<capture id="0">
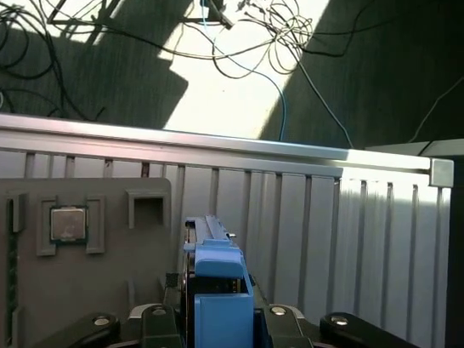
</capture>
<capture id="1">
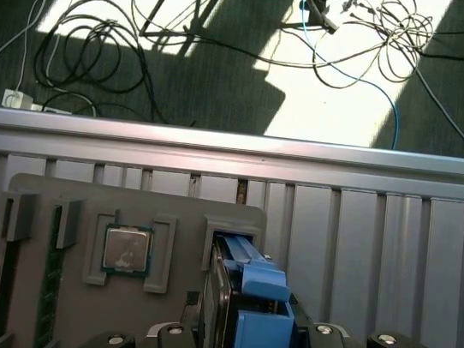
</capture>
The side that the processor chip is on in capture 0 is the left.
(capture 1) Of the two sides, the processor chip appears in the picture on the left.
